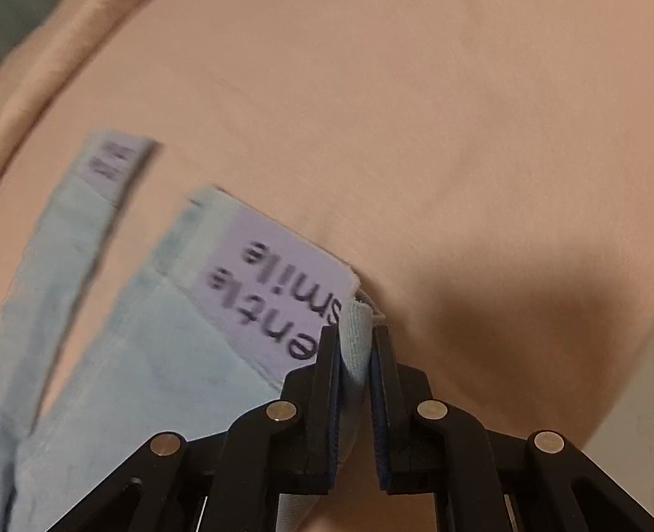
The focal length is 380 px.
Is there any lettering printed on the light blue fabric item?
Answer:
Yes, on its lilac part
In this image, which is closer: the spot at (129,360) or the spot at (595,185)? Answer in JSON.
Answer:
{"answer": "spot at (595,185)"}
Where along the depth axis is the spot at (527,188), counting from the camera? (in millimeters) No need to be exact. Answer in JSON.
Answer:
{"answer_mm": 124}
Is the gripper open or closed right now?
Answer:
It is nearly closed, with its jaws pinching the edge of the light blue fabric.
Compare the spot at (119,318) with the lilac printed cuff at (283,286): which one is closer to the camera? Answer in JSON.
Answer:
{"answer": "lilac printed cuff at (283,286)"}
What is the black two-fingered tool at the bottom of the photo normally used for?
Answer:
Gripping and picking things up
